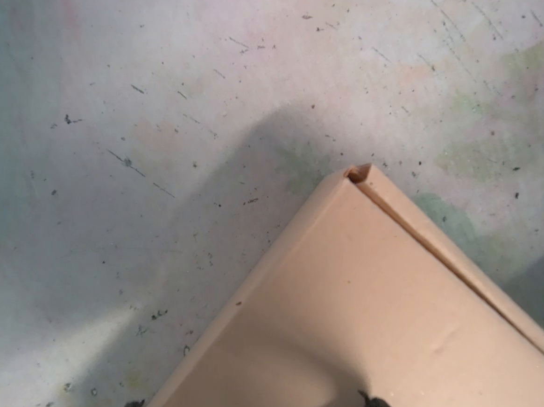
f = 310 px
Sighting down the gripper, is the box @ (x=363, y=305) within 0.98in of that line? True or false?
False.

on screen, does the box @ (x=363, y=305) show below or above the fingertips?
Above.

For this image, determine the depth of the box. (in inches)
3.7

